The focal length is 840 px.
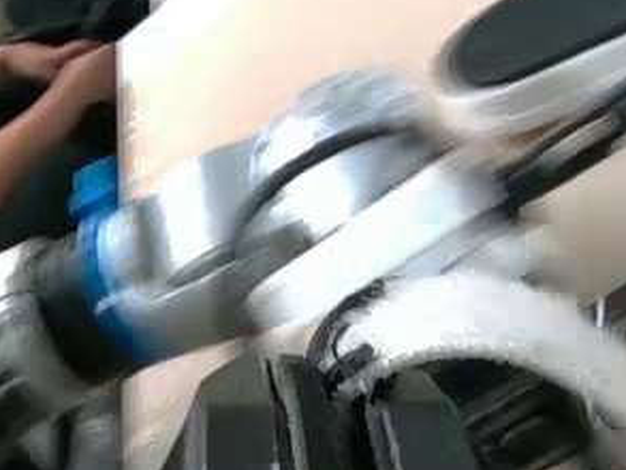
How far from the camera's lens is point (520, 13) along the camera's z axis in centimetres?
40.1

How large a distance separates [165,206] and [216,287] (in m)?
0.039

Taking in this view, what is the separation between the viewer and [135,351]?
0.955ft

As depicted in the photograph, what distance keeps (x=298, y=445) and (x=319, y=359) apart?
16 millimetres

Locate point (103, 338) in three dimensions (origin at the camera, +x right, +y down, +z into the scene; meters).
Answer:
(-0.075, 0.037, 0.289)

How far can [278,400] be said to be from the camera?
0.239 feet

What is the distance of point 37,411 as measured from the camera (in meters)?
0.301

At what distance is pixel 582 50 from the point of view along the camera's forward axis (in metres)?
0.356

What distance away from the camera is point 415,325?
3.31 inches

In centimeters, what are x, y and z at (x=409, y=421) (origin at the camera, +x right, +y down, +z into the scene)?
(0.8, 1.6, 7.3)

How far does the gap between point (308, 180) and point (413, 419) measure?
170 millimetres

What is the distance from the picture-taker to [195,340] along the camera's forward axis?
0.946 ft

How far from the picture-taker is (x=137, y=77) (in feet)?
2.386

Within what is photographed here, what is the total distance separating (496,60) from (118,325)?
208 millimetres

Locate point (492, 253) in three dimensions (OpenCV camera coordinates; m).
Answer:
(0.037, 0.004, 0.181)

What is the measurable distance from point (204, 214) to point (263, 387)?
0.210m

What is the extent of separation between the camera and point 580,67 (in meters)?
0.357
